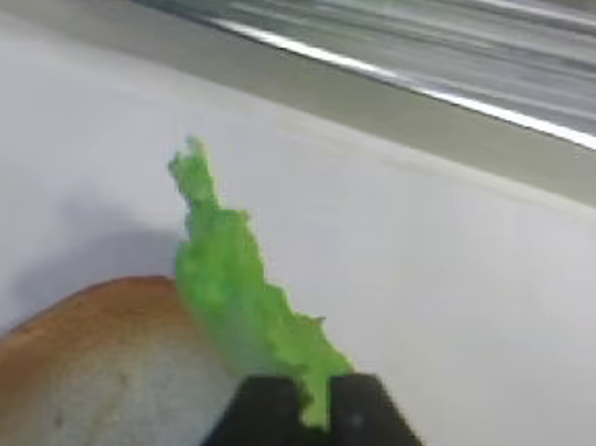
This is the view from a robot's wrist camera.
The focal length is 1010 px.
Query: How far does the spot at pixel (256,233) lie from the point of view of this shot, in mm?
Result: Maybe 237 millimetres.
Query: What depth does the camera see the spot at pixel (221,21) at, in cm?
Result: Roughly 21.1 centimetres.
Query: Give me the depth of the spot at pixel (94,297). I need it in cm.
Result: Close to 22.2 centimetres.
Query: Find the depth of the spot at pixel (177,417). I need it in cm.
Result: It's about 21.8 centimetres away.
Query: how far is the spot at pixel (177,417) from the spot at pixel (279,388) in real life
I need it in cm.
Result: The distance is about 11.1 centimetres.
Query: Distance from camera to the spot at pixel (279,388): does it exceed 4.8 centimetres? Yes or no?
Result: yes
